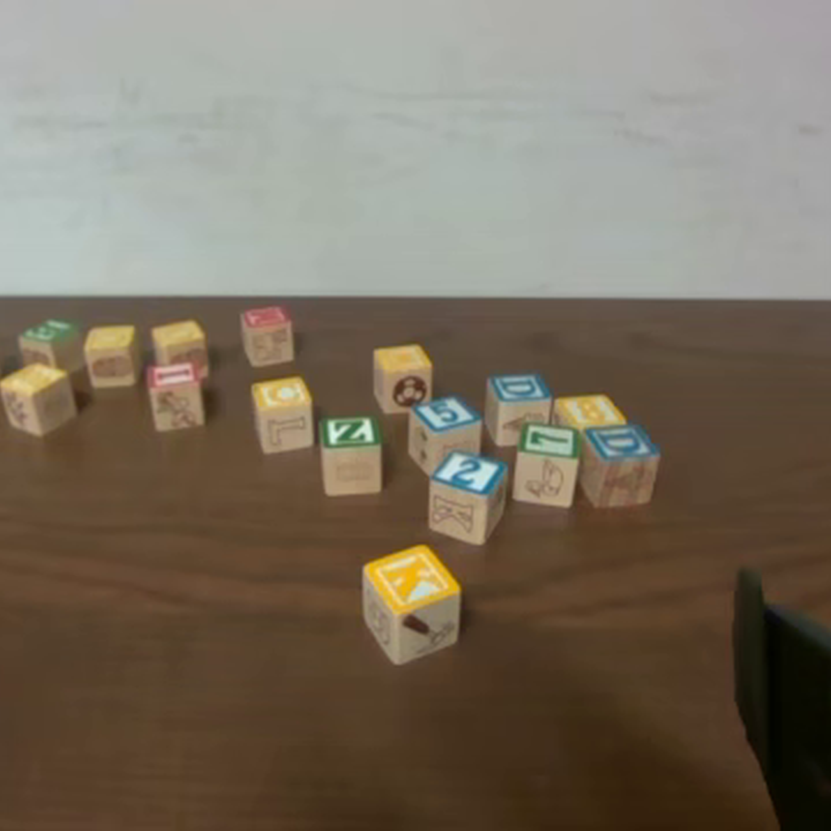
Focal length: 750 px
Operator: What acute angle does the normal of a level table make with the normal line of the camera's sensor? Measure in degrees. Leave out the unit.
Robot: 58
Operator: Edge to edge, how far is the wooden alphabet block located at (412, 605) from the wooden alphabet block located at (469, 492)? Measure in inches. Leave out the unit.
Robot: 2
